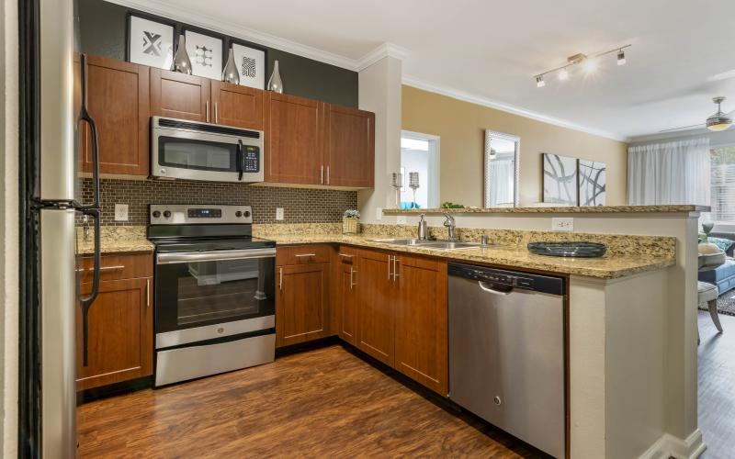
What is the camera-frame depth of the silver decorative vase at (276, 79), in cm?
312.3
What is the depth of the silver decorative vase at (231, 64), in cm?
288.3
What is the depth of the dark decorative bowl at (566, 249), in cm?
178.1
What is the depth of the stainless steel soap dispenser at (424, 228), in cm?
290.8
